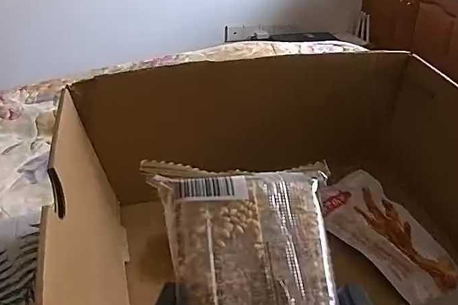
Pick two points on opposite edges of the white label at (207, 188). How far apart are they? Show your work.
True span ~ 2.0 cm
Endpoints: (175, 189), (247, 187)
Span in pixels = sqrt((247 - 175)**2 + (189 - 187)**2) = 72 px
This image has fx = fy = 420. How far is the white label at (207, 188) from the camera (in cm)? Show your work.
Distance = focal length * true span / span in pixels = 420 * 2.0 / 72 = 11.7 cm
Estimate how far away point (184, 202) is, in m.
0.114
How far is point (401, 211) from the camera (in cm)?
34.8
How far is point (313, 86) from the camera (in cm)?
34.8
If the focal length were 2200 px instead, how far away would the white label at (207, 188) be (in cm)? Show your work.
Distance = focal length * true span / span in pixels = 2200 * 2.0 / 72 = 61.1 cm
